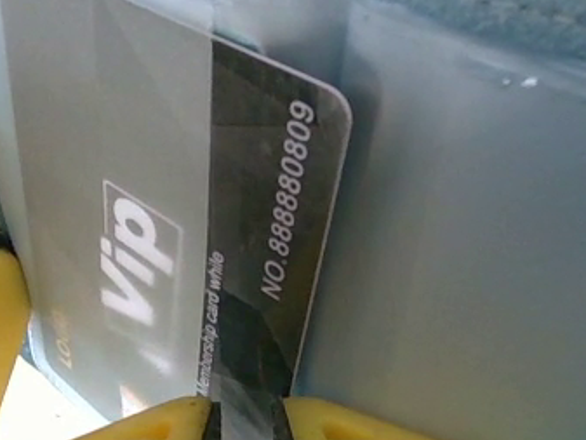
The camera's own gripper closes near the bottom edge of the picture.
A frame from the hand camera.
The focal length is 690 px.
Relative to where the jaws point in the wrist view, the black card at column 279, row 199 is 3.7 cm up.
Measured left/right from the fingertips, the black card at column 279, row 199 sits 0.3 cm right.
